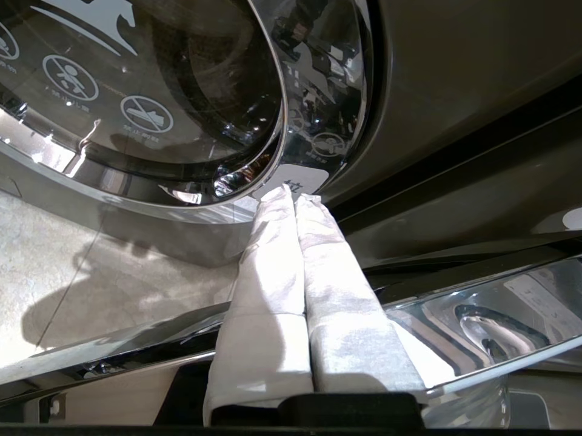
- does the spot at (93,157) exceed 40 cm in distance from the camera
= Yes
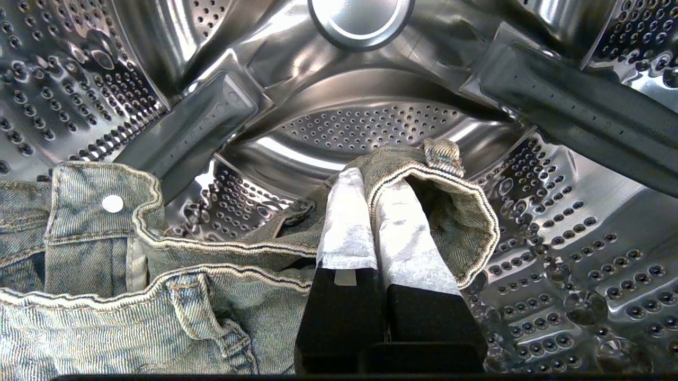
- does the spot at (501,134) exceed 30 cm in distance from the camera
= Yes
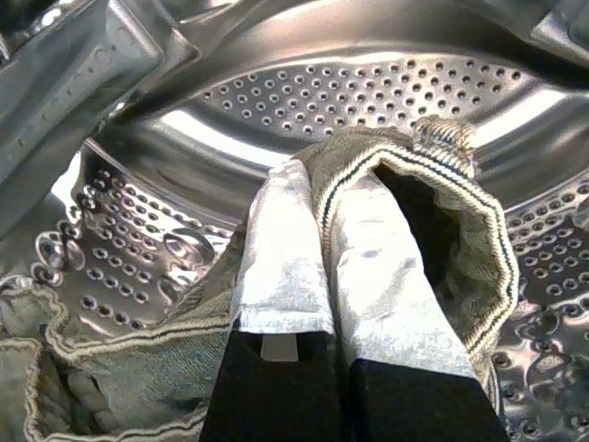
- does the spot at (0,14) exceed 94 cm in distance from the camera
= No
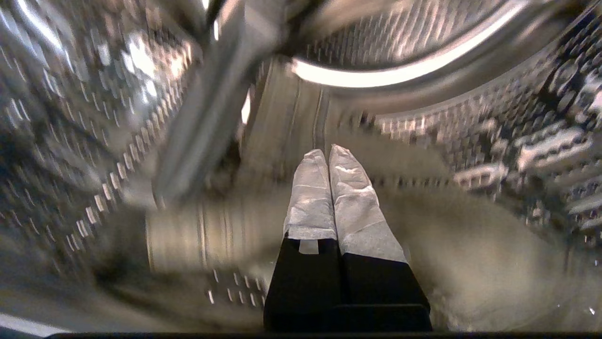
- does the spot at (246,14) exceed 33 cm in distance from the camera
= Yes
